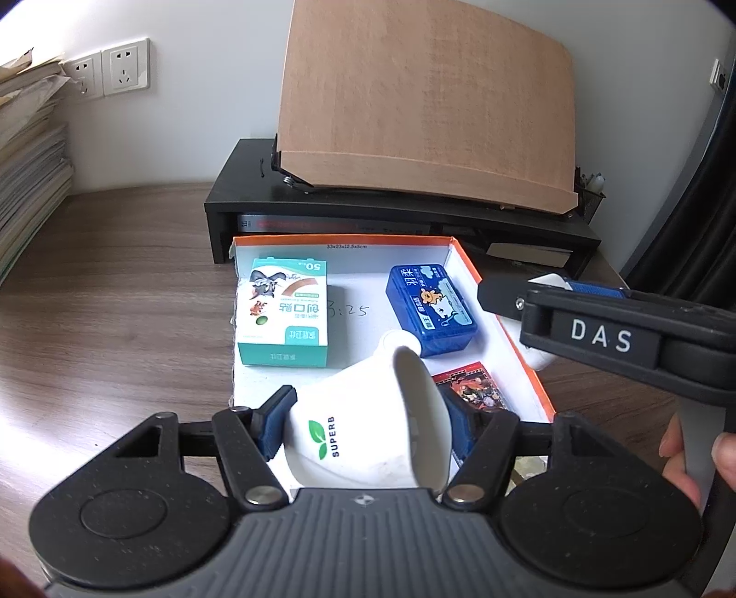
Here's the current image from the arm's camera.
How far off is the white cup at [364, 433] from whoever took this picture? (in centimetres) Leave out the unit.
9.9

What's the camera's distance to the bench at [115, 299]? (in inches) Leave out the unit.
11.3

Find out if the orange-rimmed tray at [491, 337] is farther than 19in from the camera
No

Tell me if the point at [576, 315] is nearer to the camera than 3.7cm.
No

